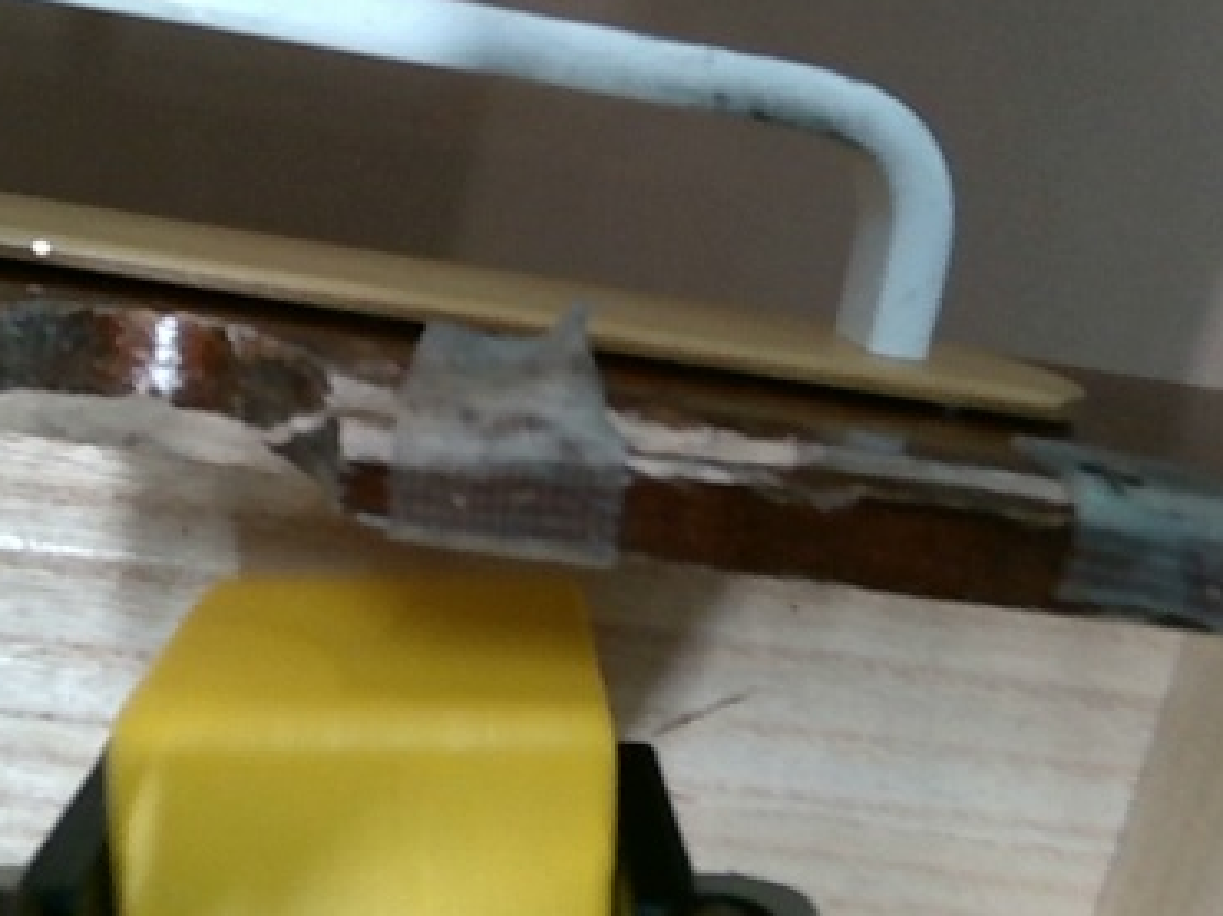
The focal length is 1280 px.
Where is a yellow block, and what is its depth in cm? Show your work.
Pixel: (358, 768)
Edge pixels: (117, 856), (609, 856)
Size in the image = 609 - 117 = 492 px
Actual size ~ 4.9 cm
Distance from the camera = focal length * actual size / size in the image = 1280 * 4.9 / 492 = 12.7 cm
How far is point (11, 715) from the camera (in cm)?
18.7
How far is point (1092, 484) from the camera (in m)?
0.119
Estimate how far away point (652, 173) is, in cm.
28.3
